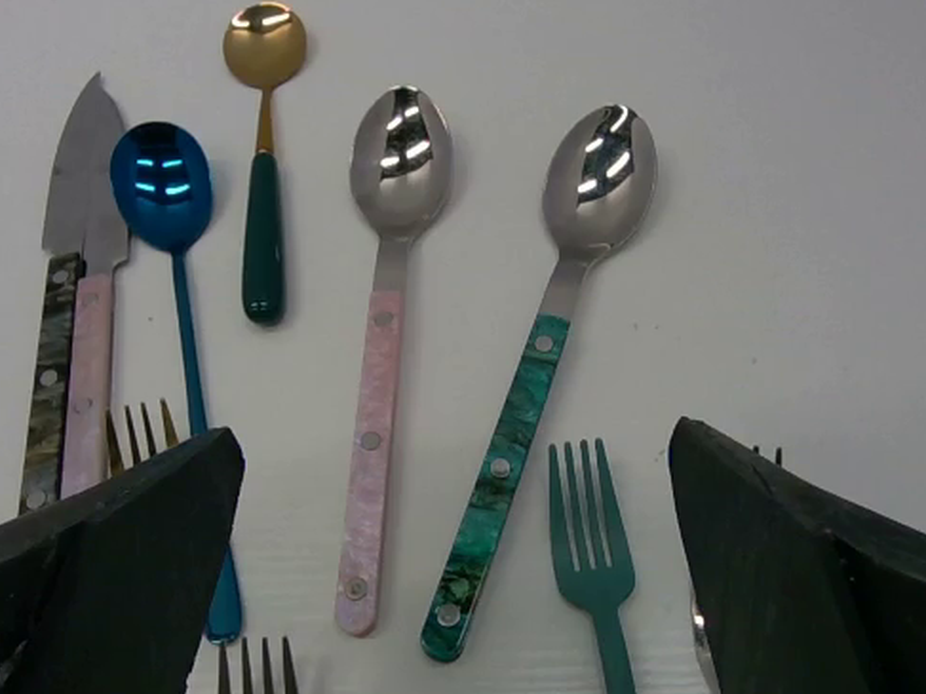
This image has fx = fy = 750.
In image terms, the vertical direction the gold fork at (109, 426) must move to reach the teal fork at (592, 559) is down.
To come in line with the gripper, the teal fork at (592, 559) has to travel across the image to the left.
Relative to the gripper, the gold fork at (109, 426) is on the left.
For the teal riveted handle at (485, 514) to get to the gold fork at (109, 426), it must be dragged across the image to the left.
